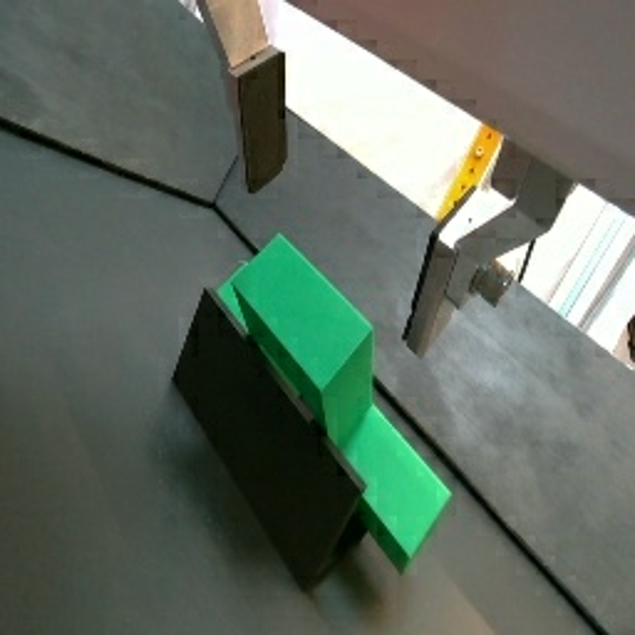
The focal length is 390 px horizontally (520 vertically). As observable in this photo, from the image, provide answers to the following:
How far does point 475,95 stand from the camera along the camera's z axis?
6.5cm

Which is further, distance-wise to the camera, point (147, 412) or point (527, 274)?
point (527, 274)

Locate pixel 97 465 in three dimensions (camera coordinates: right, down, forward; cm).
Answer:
(-9.0, 4.6, 16.3)

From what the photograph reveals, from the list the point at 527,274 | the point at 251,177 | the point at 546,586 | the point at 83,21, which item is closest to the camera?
the point at 251,177

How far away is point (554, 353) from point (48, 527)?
446 mm

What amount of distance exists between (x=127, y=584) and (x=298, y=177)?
0.486m

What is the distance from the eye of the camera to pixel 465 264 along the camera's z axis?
0.334 feet

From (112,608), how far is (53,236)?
215 mm

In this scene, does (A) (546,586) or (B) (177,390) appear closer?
(B) (177,390)

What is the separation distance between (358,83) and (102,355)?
621mm

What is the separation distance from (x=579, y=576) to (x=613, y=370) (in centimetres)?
17.1

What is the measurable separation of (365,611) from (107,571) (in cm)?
11.8

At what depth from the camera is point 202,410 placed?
0.216 meters

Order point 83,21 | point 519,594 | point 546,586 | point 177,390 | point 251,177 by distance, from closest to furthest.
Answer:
point 251,177, point 177,390, point 519,594, point 546,586, point 83,21

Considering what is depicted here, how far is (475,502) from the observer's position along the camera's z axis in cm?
34.9

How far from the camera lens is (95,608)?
125 millimetres

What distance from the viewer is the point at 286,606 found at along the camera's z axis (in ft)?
0.541

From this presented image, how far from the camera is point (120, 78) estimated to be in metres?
0.437

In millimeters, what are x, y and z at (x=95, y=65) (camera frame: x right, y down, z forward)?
(-231, -206, 415)

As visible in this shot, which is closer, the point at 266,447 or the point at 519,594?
the point at 266,447

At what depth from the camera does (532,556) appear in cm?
32.7

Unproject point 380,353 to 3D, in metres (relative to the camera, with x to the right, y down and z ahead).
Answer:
(0.077, 0.027, 0.422)

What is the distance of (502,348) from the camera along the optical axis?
0.415 metres
